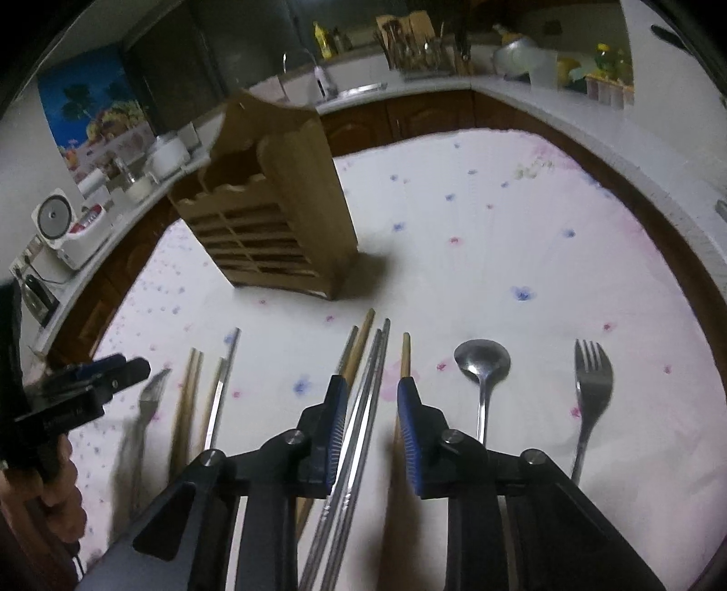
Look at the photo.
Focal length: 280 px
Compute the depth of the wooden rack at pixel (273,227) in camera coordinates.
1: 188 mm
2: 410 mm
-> 1
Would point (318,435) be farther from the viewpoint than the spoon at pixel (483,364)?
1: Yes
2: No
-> 2
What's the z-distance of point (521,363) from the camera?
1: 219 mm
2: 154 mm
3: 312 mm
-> 2
